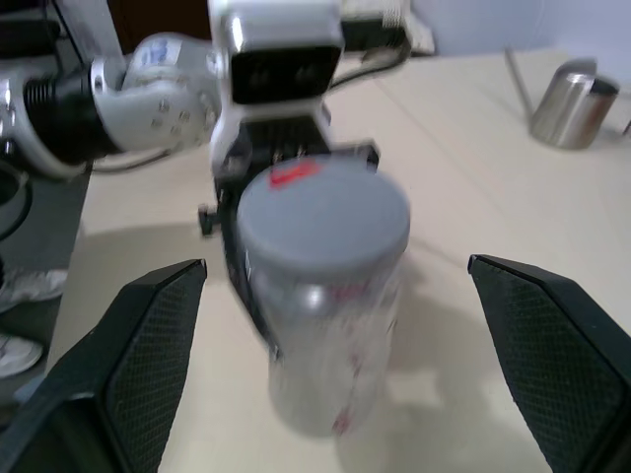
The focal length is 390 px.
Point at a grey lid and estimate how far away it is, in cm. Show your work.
Position in the image: (329, 226)
Opposite edges: (238, 220), (409, 220)
Size in pixels = 409 − 238 = 171 px
Actual size ≈ 4.5 cm
Depth = focal length × actual size / size in pixels = 390 × 4.5 / 171 = 10.3 cm
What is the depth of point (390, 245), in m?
0.098
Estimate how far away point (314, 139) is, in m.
0.179
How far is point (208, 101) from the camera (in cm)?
24.3
